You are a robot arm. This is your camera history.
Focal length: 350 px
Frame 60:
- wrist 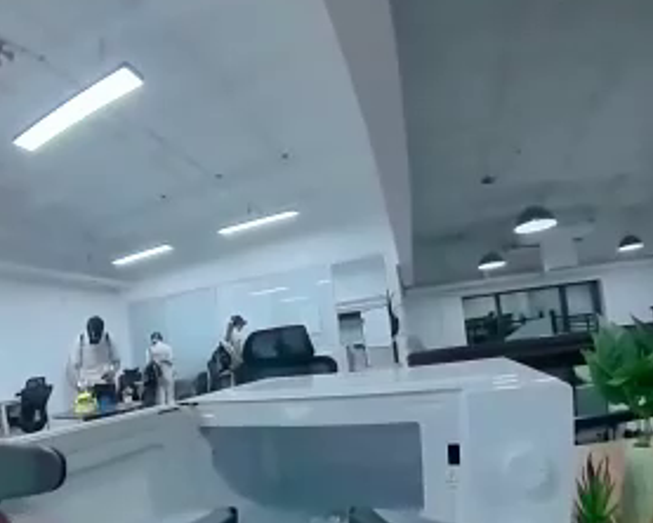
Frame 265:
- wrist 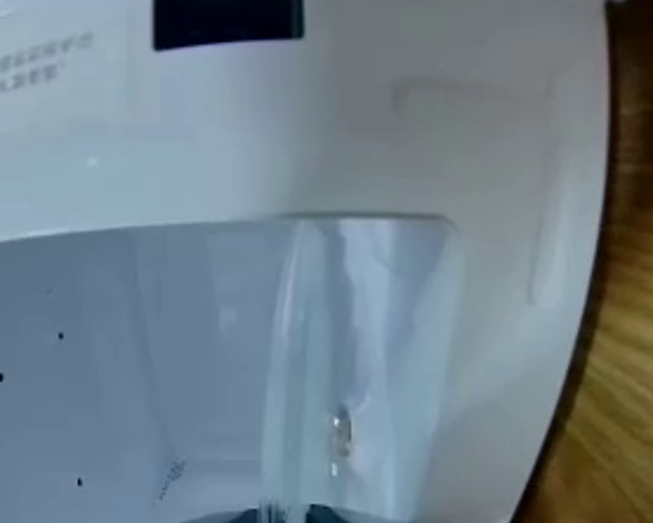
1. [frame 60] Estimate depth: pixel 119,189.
Around 12.7 feet.
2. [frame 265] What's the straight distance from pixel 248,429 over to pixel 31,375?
I get 0.7 feet.
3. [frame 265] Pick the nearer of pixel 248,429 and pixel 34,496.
Pixel 34,496 is closer to the camera.
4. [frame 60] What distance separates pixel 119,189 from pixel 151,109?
Estimated: 4.5 feet.
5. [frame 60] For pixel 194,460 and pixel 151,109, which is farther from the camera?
Pixel 151,109.
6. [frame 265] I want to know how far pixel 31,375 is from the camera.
I'd say 0.6 feet.
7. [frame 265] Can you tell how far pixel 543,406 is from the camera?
0.2 feet or so.
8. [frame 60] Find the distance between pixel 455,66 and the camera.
Somewhere near 8.7 feet.
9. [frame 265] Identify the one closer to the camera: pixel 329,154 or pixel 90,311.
Pixel 329,154 is closest.
